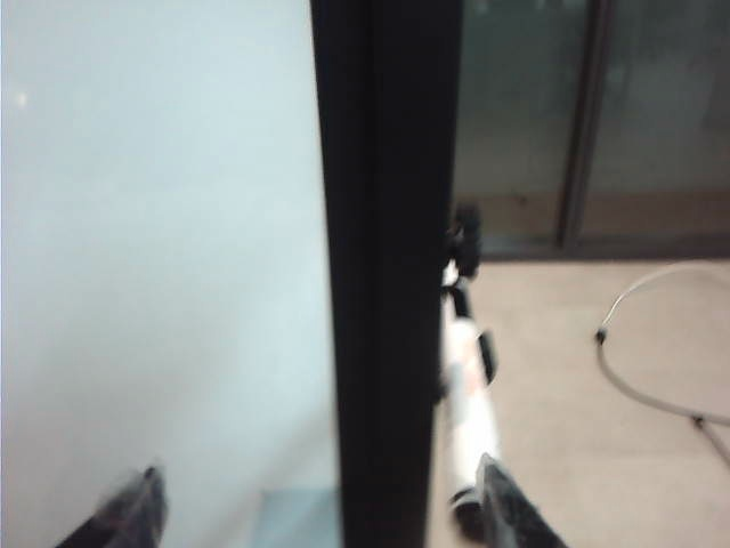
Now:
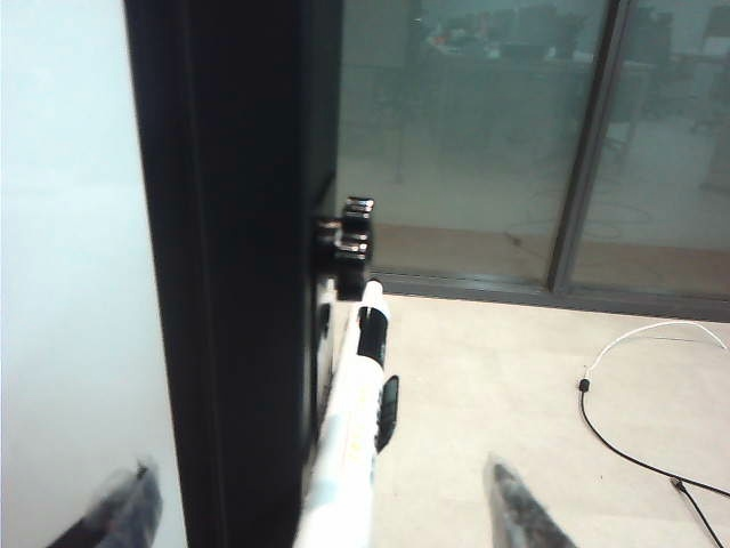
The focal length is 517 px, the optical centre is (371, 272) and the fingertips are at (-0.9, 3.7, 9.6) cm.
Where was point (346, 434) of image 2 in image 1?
[466, 375]
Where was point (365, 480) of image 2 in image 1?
[484, 404]
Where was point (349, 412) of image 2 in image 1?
[464, 360]
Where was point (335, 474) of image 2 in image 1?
[465, 402]
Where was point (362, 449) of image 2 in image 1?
[478, 384]
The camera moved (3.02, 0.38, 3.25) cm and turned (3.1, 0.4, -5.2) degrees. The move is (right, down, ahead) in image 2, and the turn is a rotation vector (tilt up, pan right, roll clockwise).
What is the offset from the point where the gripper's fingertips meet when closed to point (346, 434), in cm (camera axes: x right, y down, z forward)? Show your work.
In image 1: (466, 375)
Lens distortion: small
With the camera's turn undone = (466, 375) rotated by (-3.1, -0.4, 5.2) degrees = (452, 412)
Disparity in x = 452 - 346 = 106 px
Pixels from centre = 452 - 371 = 81 px
Depth = (focal length * move right - pixels from centre * move ahead) / disparity = (517 * 3.02 - 81 * 3.25) / 106 = (1561.34 - 263.25) / 106 = 1298.09 / 106 = 12.2 cm
Right of the camera = (x - centre x) * depth / focal length = (346 - 371) * 12.2 / 517 = -0.6 cm
Down from the camera = (y - centre y) * depth / focal length = (434 - 272) * 12.2 / 517 = 3.8 cm
Offset = (right, down, depth) - fingertips = (-0.6, 3.8, 12.2) - (-0.9, 3.7, 9.6) = (0.3, 0.1, 2.6) cm
If I closed now, would that point be between the fingertips? no
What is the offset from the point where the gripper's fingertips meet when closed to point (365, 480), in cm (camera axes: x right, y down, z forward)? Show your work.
In image 1: (484, 404)
Lens distortion: small
With the camera's turn undone = (484, 404) rotated by (-3.1, -0.4, 5.2) degrees = (468, 444)
Disparity in x = 468 - 365 = 103 px
Pixels from centre = 468 - 371 = 97 px
Depth = (focal length * move right - pixels from centre * move ahead) / disparity = (517 * 3.02 - 97 * 3.25) / 103 = (1561.34 - 315.25) / 103 = 1246.09 / 103 = 12.1 cm
Right of the camera = (x - centre x) * depth / focal length = (365 - 371) * 12.1 / 517 = -0.1 cm
Down from the camera = (y - centre y) * depth / focal length = (480 - 272) * 12.1 / 517 = 4.9 cm
Offset = (right, down, depth) - fingertips = (-0.1, 4.9, 12.1) - (-0.9, 3.7, 9.6) = (0.8, 1.2, 2.5) cm
If I closed now, would that point be between the fingertips? no
